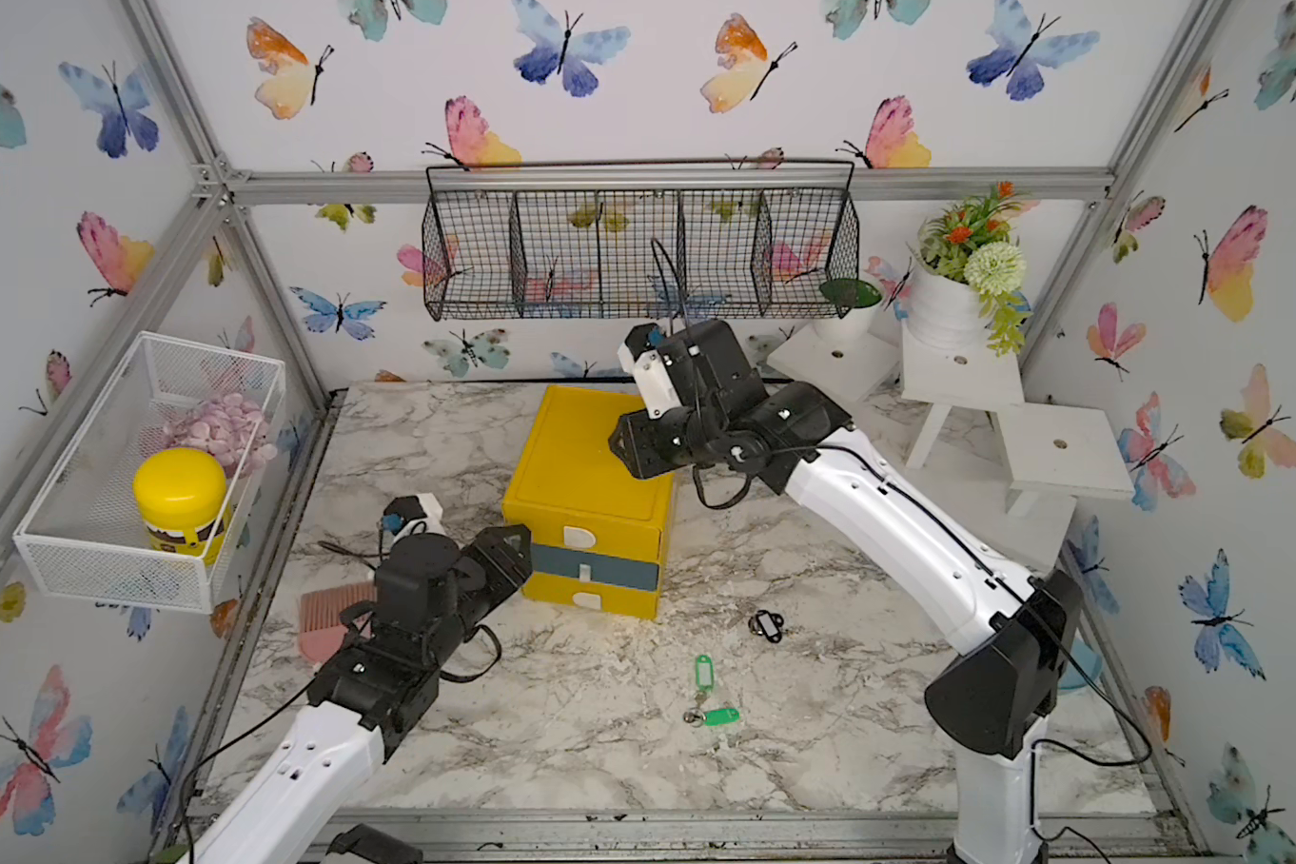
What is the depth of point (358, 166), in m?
0.96
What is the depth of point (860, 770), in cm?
85.1
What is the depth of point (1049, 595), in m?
0.49
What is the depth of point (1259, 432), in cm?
76.0
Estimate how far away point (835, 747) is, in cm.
86.4
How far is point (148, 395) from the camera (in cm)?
80.5
